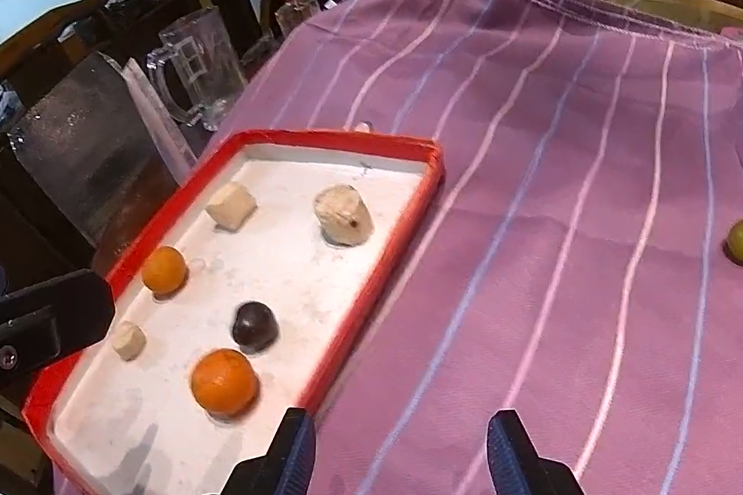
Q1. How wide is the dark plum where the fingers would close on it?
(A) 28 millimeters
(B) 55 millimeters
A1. A

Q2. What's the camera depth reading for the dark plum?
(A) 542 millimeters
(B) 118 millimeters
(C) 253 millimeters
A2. C

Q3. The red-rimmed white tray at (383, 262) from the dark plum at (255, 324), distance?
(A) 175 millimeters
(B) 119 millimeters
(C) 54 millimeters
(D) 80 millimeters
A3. D

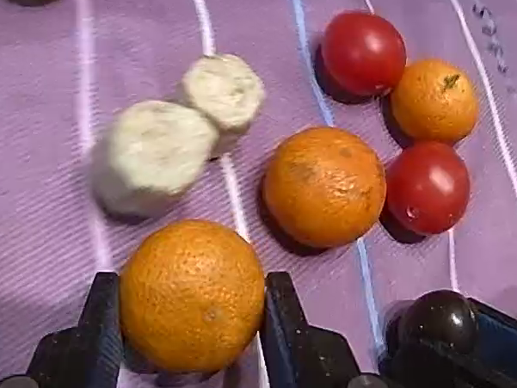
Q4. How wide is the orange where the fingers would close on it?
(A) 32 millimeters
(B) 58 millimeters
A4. A

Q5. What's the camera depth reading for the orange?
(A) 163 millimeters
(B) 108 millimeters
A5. B

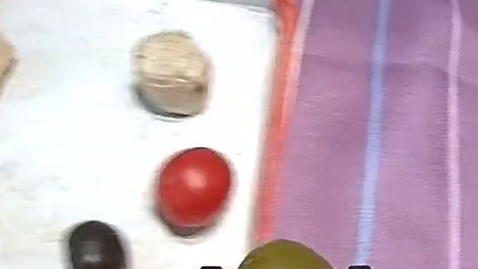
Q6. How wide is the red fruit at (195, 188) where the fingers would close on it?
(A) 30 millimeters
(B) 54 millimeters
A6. A

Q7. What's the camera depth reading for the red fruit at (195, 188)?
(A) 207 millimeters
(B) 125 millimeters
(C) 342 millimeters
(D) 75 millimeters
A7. A

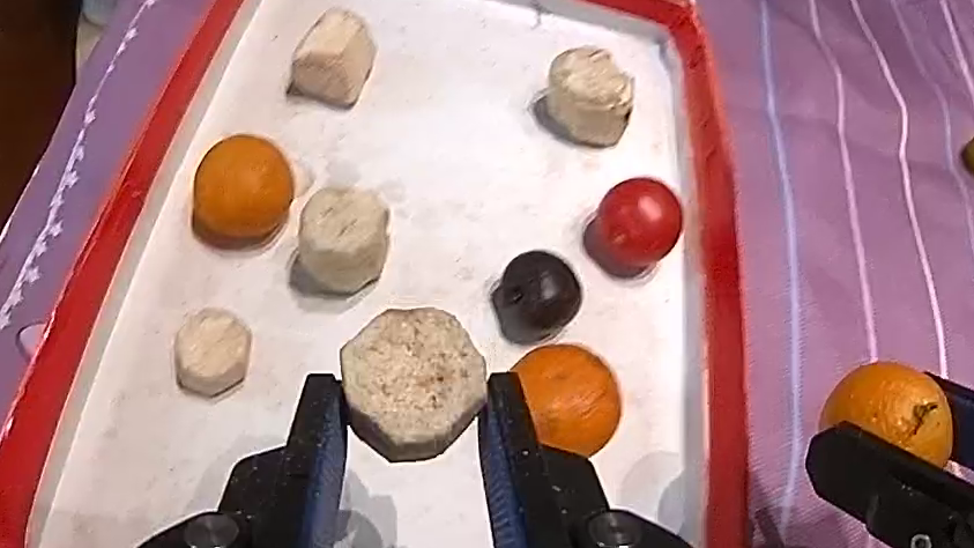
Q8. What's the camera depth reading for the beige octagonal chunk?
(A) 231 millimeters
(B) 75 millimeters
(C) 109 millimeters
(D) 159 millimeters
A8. C

